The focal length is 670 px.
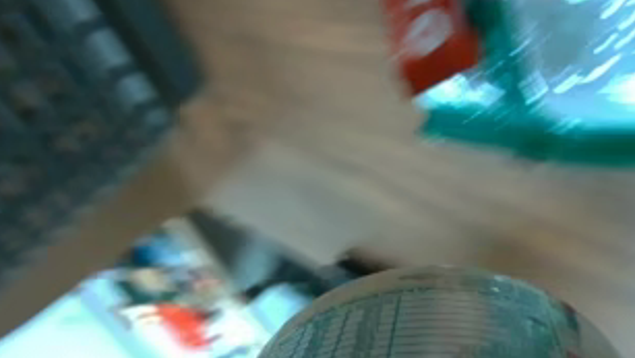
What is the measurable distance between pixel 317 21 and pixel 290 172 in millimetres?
221

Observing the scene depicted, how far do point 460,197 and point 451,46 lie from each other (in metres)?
0.136

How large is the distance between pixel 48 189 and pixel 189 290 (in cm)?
182.2

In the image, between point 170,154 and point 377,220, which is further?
point 170,154

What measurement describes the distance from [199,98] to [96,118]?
118mm

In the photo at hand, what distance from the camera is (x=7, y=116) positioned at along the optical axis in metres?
0.499

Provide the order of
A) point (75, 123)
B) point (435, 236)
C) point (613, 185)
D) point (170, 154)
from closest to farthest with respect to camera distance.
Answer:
point (613, 185)
point (435, 236)
point (75, 123)
point (170, 154)

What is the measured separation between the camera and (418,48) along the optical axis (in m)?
0.239

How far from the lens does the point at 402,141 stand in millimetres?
376

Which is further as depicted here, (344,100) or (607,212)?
(344,100)

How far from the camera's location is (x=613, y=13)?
19.4 centimetres

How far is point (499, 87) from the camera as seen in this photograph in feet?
0.840

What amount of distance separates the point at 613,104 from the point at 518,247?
142 mm

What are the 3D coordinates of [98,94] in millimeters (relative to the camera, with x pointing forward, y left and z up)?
(530, 154, 59)

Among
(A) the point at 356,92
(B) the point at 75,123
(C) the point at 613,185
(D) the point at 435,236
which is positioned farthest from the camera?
(B) the point at 75,123

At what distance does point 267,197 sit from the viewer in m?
0.680

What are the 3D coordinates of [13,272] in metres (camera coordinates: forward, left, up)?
(0.517, 0.213, -0.068)

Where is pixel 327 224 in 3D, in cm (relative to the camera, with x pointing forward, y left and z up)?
(57.8, -1.1, -3.9)

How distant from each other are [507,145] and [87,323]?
2.533 meters

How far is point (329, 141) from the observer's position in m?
0.460

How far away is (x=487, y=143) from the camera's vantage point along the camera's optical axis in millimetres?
284

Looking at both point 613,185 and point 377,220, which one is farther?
point 377,220

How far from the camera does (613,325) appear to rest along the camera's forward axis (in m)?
0.314
